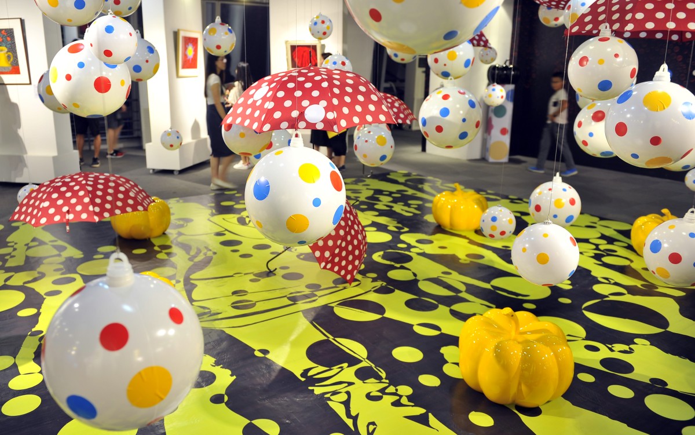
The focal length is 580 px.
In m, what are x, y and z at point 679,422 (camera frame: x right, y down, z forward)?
(1.72, 1.06, 3.01)

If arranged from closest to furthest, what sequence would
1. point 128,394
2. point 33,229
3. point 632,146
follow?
point 128,394 → point 632,146 → point 33,229

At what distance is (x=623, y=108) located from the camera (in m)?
2.35

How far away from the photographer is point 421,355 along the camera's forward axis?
12.0 feet

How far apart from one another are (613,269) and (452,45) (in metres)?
4.38

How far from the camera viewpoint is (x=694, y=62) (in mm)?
8641

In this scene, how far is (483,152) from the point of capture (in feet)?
36.5

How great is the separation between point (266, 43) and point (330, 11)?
318 cm

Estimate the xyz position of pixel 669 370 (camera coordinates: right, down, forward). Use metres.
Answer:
(1.94, 0.92, 3.51)

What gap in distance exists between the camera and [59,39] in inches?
307

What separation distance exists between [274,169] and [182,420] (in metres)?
1.67

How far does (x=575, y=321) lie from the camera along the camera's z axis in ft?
13.7

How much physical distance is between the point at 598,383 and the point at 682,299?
67.9 inches

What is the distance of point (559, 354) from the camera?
3115mm

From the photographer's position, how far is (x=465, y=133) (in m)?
3.76

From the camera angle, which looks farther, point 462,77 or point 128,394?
point 462,77

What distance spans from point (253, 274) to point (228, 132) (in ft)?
6.24

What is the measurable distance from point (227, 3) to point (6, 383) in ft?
33.7

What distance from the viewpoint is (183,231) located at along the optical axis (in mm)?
6137

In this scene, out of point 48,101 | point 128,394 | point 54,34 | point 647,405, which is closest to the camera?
point 128,394

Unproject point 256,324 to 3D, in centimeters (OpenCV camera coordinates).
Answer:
(-63, 74, 405)

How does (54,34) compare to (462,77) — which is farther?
(462,77)

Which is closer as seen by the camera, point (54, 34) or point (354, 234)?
point (354, 234)
